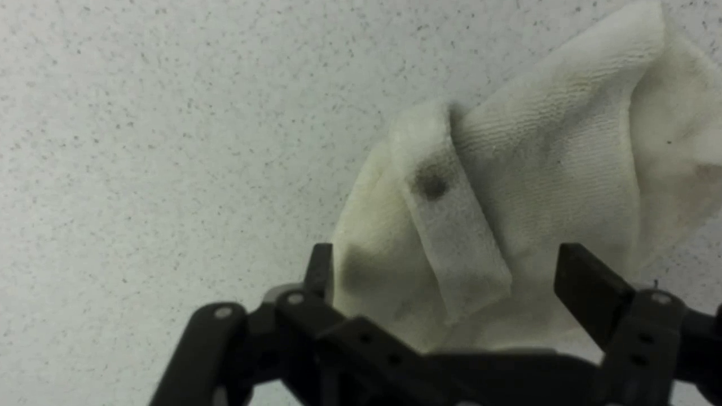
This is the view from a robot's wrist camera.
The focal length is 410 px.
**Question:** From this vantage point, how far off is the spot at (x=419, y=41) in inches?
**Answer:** Around 7.1 inches

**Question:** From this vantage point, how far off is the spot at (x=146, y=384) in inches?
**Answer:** Around 10.6 inches

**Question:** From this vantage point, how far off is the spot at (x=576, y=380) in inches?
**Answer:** Around 3.4 inches

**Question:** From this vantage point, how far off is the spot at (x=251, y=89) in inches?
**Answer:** Around 7.5 inches

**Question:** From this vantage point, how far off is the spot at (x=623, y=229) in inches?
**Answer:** Around 7.2 inches

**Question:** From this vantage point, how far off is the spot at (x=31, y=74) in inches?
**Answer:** Around 7.6 inches

